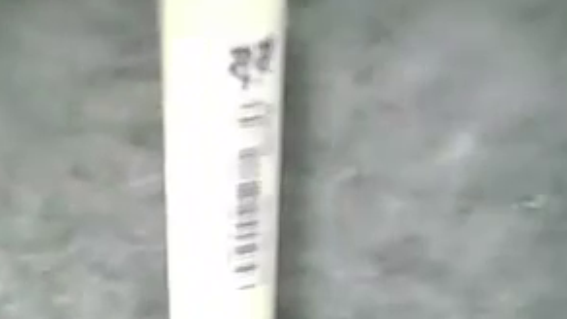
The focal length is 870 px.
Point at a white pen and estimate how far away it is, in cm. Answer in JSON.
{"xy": [224, 82], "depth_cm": 8.3}
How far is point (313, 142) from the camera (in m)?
0.095
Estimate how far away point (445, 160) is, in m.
0.096
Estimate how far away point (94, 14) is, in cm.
8.9
